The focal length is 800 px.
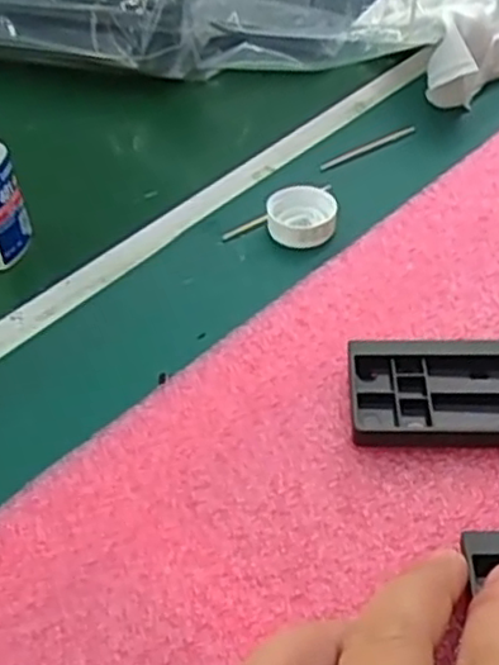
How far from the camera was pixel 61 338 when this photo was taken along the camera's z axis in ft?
1.032

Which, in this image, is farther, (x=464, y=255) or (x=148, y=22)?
(x=148, y=22)

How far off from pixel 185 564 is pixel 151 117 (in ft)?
1.193

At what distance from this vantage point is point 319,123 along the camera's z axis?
1.451 feet

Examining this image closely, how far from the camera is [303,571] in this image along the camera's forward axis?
0.217 meters

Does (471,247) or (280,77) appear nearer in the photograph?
(471,247)

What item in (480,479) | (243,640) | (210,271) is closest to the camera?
(243,640)

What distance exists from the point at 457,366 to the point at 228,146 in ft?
1.068

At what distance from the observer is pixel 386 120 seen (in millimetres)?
430

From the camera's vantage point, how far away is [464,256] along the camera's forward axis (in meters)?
0.318

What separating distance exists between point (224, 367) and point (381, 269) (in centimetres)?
7.9

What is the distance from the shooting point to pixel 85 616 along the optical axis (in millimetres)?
209

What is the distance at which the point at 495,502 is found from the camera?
0.760ft

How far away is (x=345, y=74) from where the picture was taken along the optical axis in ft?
1.640

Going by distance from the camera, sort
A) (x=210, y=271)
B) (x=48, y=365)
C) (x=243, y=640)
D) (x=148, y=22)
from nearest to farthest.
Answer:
(x=243, y=640) → (x=48, y=365) → (x=210, y=271) → (x=148, y=22)

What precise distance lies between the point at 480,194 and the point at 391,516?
0.172 metres

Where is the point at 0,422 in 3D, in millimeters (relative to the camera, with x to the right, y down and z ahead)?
(-91, 33, 289)

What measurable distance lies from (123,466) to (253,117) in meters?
0.336

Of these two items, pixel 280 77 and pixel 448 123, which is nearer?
pixel 448 123

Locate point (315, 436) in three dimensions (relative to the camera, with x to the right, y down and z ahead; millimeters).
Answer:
(21, 34, 254)

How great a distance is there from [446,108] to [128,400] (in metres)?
0.255

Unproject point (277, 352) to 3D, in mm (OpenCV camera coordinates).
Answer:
(10, 8, 282)

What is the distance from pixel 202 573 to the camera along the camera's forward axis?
0.712 ft
